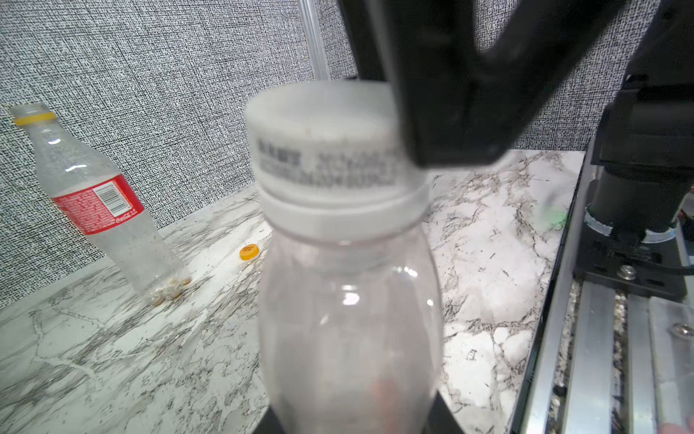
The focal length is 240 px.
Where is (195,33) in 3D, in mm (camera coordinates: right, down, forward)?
(-376, -411, 568)

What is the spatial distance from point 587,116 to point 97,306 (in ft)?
2.958

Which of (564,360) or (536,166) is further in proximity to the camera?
(536,166)

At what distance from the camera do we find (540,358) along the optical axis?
0.193 m

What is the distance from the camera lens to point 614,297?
0.220 metres

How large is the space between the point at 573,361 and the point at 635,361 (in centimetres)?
3.9

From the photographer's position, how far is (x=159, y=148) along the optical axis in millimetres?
576

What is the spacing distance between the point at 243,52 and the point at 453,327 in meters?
0.778

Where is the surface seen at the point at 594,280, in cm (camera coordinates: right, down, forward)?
(23.0, 5.3, 23.3)

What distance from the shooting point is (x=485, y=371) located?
193mm

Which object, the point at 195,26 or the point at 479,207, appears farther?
the point at 195,26

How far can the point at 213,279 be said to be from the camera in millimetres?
358

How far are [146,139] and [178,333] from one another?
488 millimetres

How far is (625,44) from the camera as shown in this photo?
0.408 metres

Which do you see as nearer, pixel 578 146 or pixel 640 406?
pixel 640 406

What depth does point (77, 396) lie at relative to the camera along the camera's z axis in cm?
24.6

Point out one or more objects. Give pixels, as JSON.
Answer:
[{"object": "white cap", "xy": [322, 150]}, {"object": "pink-tinted bottle", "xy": [350, 320]}]

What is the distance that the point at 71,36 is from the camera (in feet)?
1.462
